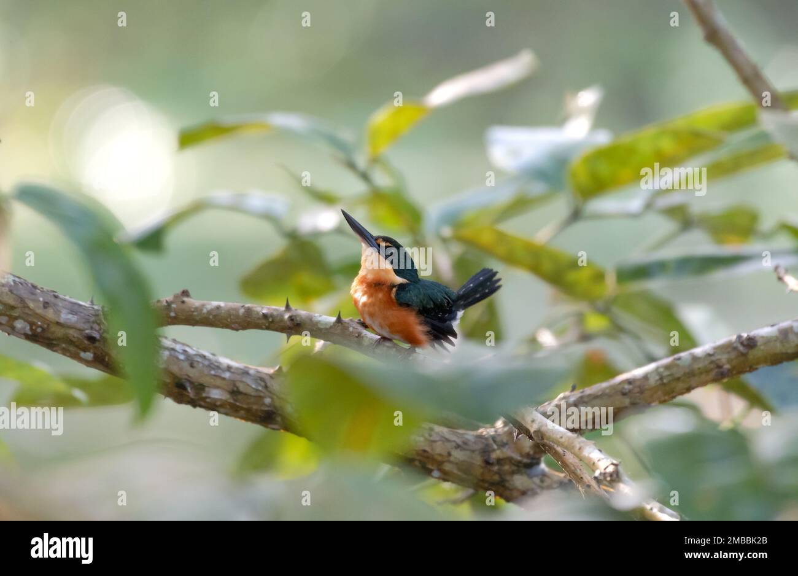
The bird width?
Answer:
1.8 inches
